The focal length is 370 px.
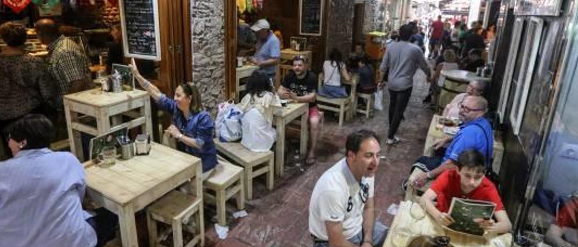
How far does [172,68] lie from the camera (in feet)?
14.8

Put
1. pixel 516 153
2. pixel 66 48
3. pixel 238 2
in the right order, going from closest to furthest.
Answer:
pixel 516 153 < pixel 66 48 < pixel 238 2

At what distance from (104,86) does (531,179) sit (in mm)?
4241

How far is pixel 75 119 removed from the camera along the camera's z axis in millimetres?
4261

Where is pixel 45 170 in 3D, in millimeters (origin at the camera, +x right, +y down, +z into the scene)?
(-1406, 270, 2149)

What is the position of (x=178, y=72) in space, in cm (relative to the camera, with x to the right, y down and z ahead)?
(-136, -63, 460)

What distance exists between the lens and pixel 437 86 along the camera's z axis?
8.21 metres

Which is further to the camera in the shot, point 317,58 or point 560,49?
point 317,58

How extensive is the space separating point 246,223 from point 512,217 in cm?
243

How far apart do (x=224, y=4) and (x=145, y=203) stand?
3074 millimetres

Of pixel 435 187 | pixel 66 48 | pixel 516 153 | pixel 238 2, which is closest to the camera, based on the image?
pixel 435 187

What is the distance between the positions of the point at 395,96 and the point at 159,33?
12.0 ft

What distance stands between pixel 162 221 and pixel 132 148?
67cm

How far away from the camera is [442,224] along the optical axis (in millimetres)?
2372

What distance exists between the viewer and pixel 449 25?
16.1m

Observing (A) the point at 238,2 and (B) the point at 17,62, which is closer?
(B) the point at 17,62

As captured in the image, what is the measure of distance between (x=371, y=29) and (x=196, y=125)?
9917 millimetres

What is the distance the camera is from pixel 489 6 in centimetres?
1562

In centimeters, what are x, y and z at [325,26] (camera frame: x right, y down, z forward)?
(86, -229, 878)

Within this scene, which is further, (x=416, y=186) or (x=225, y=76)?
(x=225, y=76)

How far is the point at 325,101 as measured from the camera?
688 cm

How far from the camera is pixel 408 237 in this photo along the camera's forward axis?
2297mm

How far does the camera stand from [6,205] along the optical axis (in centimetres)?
213
